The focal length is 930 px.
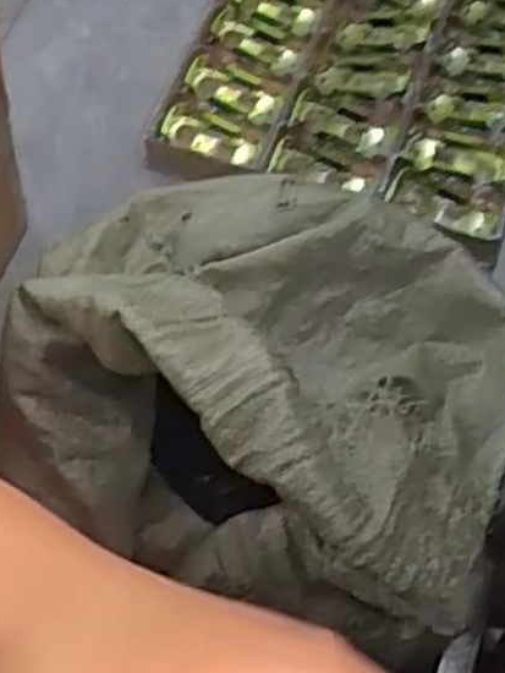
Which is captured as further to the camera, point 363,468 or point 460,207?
point 460,207

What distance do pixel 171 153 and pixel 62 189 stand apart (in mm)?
144

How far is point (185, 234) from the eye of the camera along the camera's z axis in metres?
0.836

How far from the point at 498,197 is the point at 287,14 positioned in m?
0.383

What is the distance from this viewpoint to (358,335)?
824mm

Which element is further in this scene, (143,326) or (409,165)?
(409,165)

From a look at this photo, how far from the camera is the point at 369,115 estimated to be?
1192 mm

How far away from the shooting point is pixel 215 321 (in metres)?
0.652

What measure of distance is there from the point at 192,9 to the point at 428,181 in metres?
0.425

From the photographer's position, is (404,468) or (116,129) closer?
(404,468)

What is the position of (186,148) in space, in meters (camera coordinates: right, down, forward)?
(-0.083, -0.238, 1.171)

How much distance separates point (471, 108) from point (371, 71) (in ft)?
0.456

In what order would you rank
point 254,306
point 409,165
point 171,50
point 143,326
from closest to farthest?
1. point 143,326
2. point 254,306
3. point 409,165
4. point 171,50

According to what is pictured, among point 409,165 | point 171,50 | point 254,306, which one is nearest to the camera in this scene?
point 254,306

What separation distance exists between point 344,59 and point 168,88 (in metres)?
0.236

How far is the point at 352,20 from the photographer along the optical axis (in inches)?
49.32

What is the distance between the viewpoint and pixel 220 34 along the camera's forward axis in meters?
1.226

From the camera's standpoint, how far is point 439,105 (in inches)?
46.89

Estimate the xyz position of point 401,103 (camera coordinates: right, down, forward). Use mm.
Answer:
(193, -302, 1196)

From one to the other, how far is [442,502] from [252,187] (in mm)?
341

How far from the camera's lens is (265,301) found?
2.664 feet

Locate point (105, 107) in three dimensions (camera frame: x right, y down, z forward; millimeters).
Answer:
(-195, -305, 1228)

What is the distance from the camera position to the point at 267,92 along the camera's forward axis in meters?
1.204
